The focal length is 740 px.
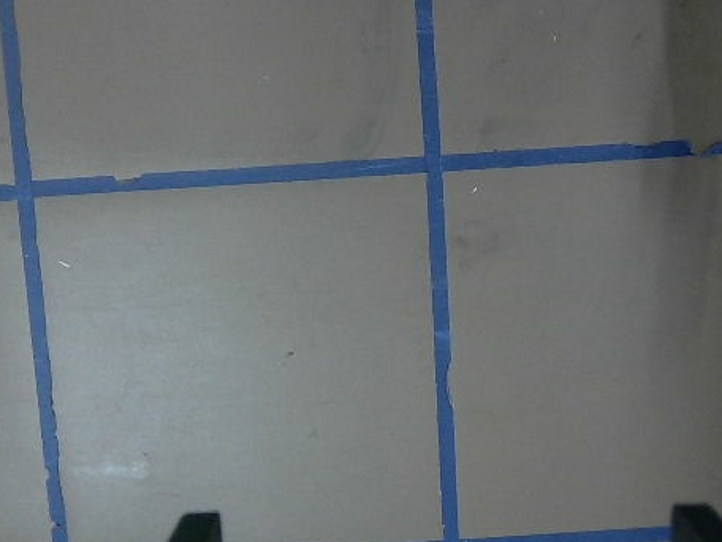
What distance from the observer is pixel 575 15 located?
1.386 feet

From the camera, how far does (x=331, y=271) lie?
1.457ft

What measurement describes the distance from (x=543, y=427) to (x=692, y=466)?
0.097m

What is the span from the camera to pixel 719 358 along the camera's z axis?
444 mm

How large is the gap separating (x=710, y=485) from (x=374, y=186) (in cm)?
28.1

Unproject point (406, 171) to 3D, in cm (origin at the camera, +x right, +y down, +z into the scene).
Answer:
(2.7, -5.9, 43.6)

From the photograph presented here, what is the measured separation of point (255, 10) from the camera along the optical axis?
1.401ft

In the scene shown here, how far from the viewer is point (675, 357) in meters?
0.445

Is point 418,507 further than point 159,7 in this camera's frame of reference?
Yes

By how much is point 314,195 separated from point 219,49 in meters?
0.101

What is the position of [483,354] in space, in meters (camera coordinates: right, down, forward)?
(0.075, 0.051, 0.448)

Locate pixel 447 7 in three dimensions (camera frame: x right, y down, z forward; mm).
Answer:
(50, -153, 424)

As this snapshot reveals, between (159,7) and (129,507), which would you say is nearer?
(159,7)

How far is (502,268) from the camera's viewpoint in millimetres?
441

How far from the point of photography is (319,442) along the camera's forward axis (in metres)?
0.457

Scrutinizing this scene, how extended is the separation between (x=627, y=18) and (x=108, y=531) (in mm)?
444

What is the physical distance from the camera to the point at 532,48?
0.425 metres

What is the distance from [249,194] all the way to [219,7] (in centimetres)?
10.9

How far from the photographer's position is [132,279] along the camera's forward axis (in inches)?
17.63

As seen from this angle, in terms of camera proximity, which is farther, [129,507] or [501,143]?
[129,507]

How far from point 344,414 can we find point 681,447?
211mm
